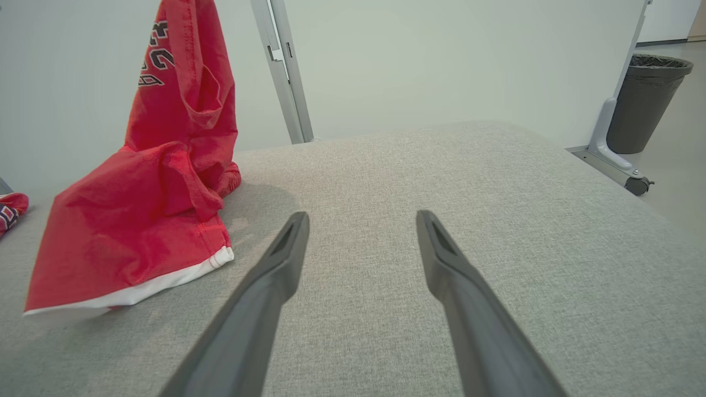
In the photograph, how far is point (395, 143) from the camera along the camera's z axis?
0.41 meters

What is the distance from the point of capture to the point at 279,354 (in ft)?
0.58

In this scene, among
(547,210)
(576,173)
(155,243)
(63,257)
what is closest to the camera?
(63,257)

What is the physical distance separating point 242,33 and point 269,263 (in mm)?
721

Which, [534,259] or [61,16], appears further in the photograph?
[61,16]

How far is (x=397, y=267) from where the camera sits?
21.8cm

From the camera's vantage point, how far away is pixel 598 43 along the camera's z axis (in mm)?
698

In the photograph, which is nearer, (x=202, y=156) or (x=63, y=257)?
(x=63, y=257)

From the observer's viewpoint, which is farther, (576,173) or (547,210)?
(576,173)

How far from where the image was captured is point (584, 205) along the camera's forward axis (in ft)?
0.83

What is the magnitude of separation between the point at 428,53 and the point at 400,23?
0.10 metres

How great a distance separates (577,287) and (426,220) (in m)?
0.17

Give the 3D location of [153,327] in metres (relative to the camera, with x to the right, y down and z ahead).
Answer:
(-0.152, 0.100, 0.201)

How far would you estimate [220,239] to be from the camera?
0.24m

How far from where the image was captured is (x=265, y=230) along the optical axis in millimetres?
269

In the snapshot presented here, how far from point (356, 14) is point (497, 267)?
0.65 metres

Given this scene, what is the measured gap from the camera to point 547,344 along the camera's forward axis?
16.3cm

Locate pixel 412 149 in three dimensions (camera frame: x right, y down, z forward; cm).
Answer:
(8.5, -6.7, 38.4)

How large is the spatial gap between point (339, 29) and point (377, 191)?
53.0cm

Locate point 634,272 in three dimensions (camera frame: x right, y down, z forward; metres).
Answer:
(0.210, 0.057, 0.193)

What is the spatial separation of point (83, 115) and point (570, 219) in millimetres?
1059

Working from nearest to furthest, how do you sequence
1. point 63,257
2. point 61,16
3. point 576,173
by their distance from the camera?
point 63,257 < point 576,173 < point 61,16

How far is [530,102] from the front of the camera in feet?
2.56
